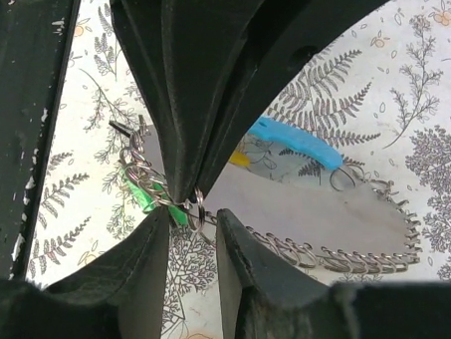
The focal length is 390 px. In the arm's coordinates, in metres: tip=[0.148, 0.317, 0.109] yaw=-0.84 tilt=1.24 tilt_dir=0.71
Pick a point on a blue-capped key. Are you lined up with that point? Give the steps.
Blue-capped key: at (295, 144)
Going straight down, the gripper lands at: (184, 258)
Offset right in the image ~ 0.072 m
Offset up in the image ~ 0.073 m
Image right, in the arm's axes = (cos(yaw), sin(yaw)) = (cos(-0.84), sin(-0.84)) = (0.667, -0.745)
Image up, in the arm's axes = (-sin(yaw), cos(yaw)) = (0.745, 0.667)
Move = offset right * image right + offset up * image up = 0.072 * (0.667, -0.745) + 0.073 * (0.745, 0.667) = (0.102, -0.005) m
Target = tip + move = (0.148, 0.317) + (0.102, -0.005) = (0.250, 0.312) m
Length of the move = sqrt(0.102**2 + (-0.005)**2) = 0.102 m
Lined up (within 0.02 m)? 0.102 >= 0.02, so no
